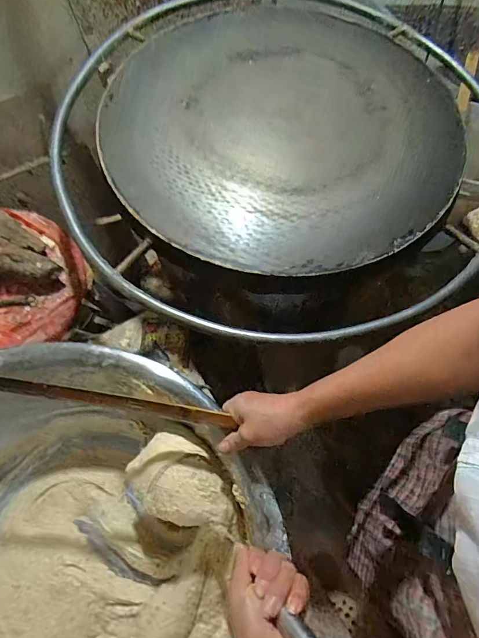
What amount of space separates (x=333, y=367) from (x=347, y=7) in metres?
0.837

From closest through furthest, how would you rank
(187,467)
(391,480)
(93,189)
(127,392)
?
(187,467), (127,392), (391,480), (93,189)

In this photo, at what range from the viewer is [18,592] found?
0.574 m

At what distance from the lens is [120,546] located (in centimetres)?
59.2

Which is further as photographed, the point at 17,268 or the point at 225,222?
the point at 17,268

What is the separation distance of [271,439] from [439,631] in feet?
0.944

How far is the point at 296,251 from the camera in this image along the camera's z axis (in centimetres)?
54.1

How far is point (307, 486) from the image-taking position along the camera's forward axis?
46.81 inches

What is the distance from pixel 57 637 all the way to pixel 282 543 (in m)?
0.360

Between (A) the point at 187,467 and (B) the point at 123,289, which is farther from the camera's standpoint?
(B) the point at 123,289

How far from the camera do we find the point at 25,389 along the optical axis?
476 mm

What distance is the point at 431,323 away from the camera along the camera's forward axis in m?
0.371

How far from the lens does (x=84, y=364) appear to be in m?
0.531

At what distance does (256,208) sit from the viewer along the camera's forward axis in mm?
571

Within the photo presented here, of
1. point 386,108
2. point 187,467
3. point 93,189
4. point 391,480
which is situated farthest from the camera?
point 93,189

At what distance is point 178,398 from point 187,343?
0.697 feet

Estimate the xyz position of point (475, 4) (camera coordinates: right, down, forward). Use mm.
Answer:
(587, -781, 817)

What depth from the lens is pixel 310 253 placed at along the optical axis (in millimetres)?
538

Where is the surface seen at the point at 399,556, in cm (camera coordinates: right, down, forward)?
(23.2, 33.7, 53.1)

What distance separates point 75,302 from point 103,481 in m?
0.311

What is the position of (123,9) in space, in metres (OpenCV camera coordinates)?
(-0.266, -0.727, 0.853)

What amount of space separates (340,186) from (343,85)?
0.246 meters
